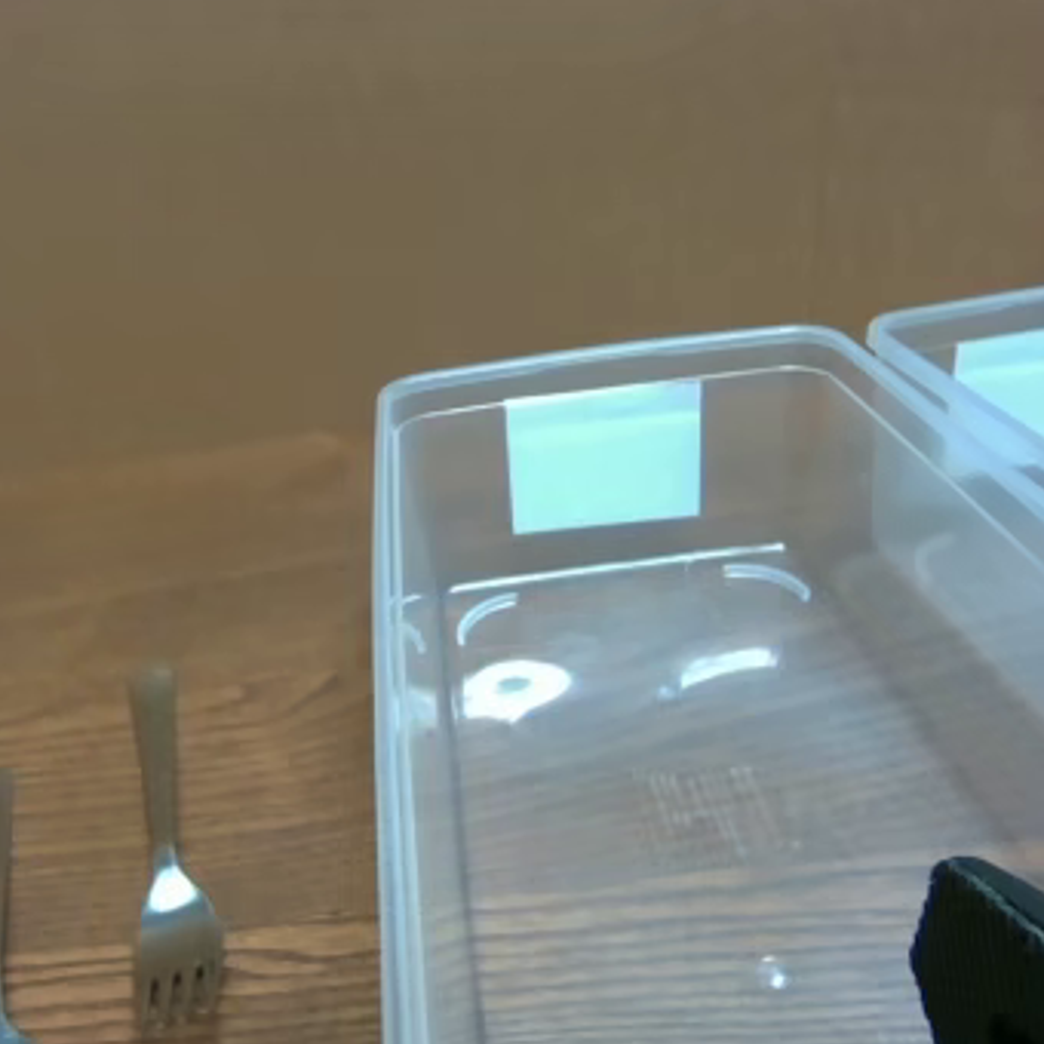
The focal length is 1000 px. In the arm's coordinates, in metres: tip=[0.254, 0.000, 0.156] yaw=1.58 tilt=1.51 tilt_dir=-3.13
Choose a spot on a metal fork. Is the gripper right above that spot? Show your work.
Metal fork: at (167, 901)
Where the gripper would land: below the picture
Error right in the picture ~ -0.101 m
Error up in the picture ~ 0.145 m
Picture right, in the arm's axes = (cos(yaw), sin(yaw)) = (cos(1.58), sin(1.58)) = (-0.009, 1.000)
Picture up, in the arm's axes = (-sin(yaw), cos(yaw)) = (-1.000, -0.009)
Move = error right * picture right + error up * picture up = -0.101 * (-0.009, 1.000) + 0.145 * (-1.000, -0.009) = (-0.144, -0.102) m
New position = tip + move = (0.254, 0.000) + (-0.144, -0.102) = (0.110, -0.102) m
Distance to move = sqrt((-0.144)**2 + (-0.102)**2) = 0.176 m
Lined up (within 0.02 m)? 0.176 >= 0.02, so no
